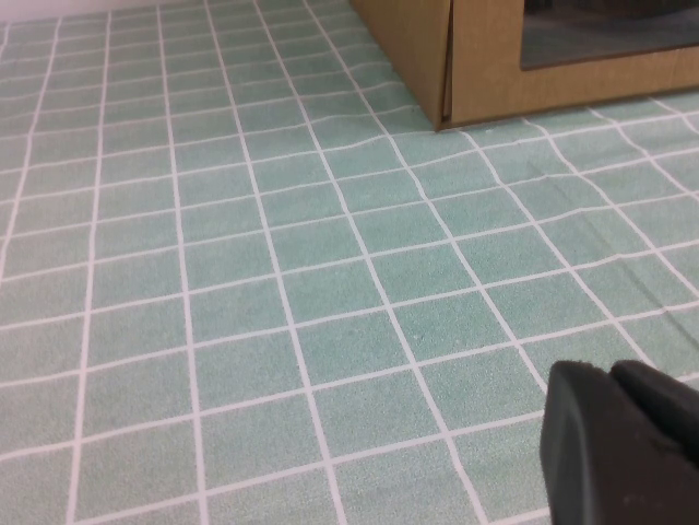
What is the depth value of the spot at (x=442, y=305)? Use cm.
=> 32.5 cm
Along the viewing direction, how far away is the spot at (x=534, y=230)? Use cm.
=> 36.6 cm
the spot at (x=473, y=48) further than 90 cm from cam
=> no
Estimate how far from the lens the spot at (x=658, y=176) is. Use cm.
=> 39.8 cm
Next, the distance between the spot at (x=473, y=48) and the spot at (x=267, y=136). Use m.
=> 0.151 m
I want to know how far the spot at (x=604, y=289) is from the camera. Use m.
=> 0.327 m
